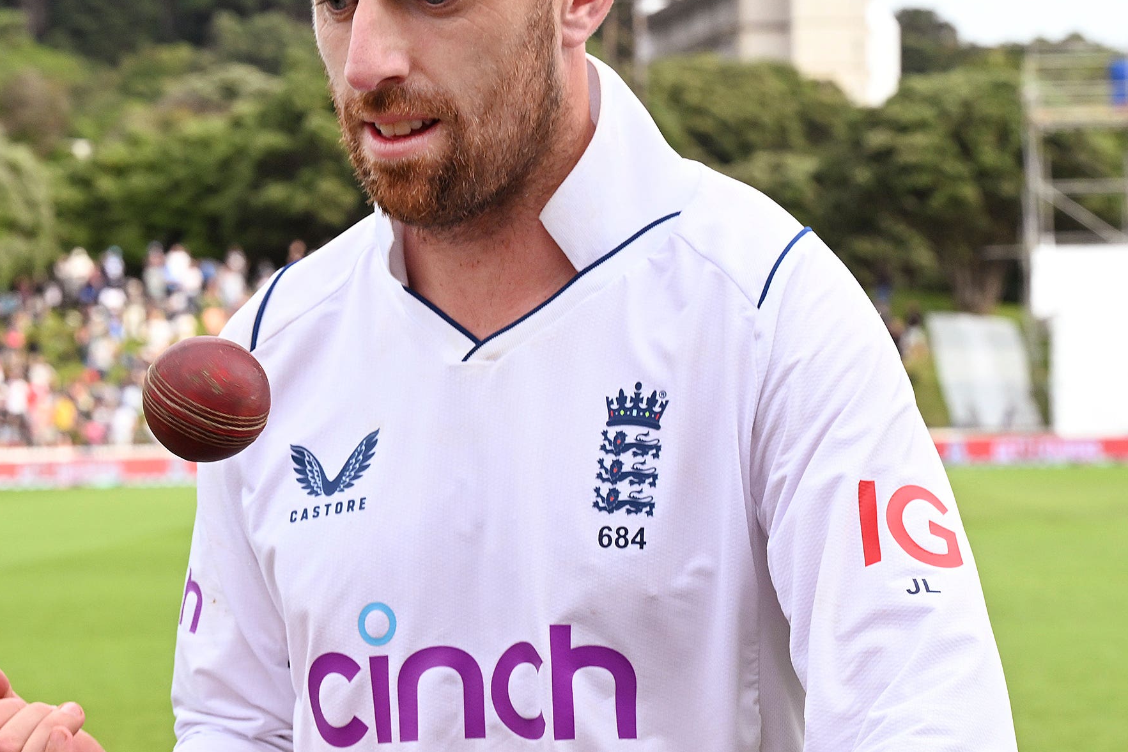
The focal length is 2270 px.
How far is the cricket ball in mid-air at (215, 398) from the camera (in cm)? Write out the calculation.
Edge pixels: (143, 398), (270, 398)
Real size ≈ 13.6 cm
Apparent size = 270 − 143 = 127 px
Distance from the camera = focal length × real size ÷ apparent size = 2270 × 13.6 ÷ 127 = 243.1 cm
